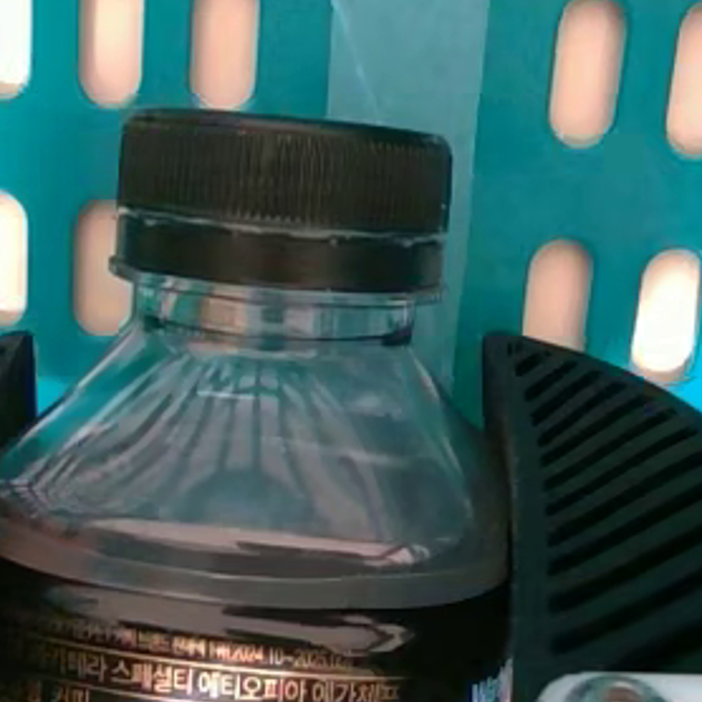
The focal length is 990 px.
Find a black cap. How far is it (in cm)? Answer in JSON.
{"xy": [266, 200], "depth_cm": 10.4}
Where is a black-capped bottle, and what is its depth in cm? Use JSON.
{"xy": [233, 602], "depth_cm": 8.9}
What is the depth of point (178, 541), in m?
0.092
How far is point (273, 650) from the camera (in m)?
0.089
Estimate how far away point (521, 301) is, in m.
0.163
